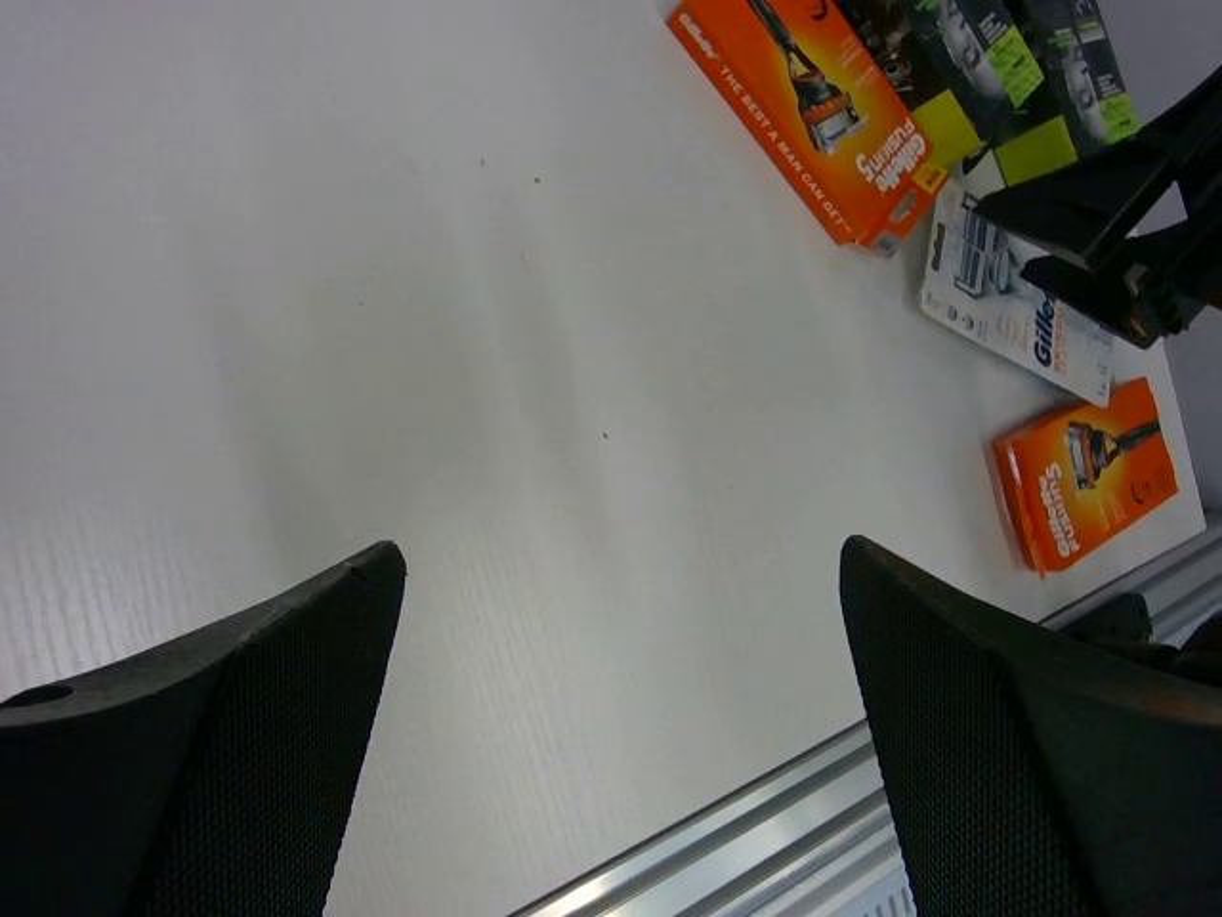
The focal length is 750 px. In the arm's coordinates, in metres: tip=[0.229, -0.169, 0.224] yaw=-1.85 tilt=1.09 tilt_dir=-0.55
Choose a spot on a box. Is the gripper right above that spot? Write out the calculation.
Box: pixel (787, 62)
Going straight down, the gripper lands at: (401, 564)
Offset right in the image ≈ 0.209 m
Offset up in the image ≈ 0.298 m
Image right, in the arm's axes = (cos(yaw), sin(yaw)) = (cos(-1.85), sin(-1.85)) = (-0.276, -0.961)
Image up, in the arm's axes = (-sin(yaw), cos(yaw)) = (0.961, -0.276)
Move = offset right × image right + offset up × image up = 0.209 × (-0.276, -0.961) + 0.298 × (0.961, -0.276) = (0.229, -0.283) m
Target = tip + move = (0.229, -0.169) + (0.229, -0.283) = (0.458, -0.452) m
Distance to move = √(0.229² + (-0.283)²) = 0.364 m
Lined up (within 0.02 m)? 0.364 ≥ 0.02, so no
